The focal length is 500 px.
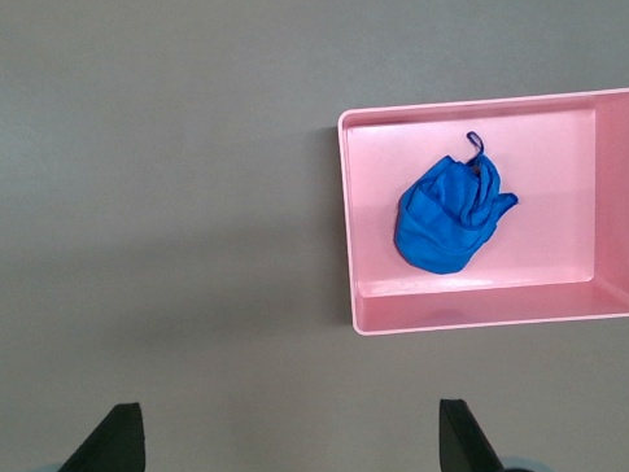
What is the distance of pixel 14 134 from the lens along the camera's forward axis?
62.8 cm

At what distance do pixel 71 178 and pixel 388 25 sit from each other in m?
0.43

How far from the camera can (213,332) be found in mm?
663

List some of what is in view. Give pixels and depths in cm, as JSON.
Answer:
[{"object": "bin", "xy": [349, 226], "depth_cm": 54.7}, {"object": "wad", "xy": [449, 217], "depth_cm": 59.7}]

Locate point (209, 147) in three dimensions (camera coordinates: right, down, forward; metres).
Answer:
(-0.129, -0.110, 0.620)

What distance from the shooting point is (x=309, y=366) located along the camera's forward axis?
666 millimetres

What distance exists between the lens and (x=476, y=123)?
0.60 meters

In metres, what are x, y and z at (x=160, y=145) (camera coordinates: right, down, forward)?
(-0.191, -0.112, 0.622)

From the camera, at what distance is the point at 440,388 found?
66.4 cm

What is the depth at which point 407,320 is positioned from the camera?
574mm

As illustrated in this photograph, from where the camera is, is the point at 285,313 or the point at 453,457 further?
the point at 285,313

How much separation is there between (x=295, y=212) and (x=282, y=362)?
0.20 m

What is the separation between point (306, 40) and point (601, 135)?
0.37 m

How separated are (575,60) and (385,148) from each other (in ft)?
0.81

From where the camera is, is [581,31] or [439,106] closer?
[439,106]

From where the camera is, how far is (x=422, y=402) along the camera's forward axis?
669 mm

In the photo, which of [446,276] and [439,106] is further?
[446,276]

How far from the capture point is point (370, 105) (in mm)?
602
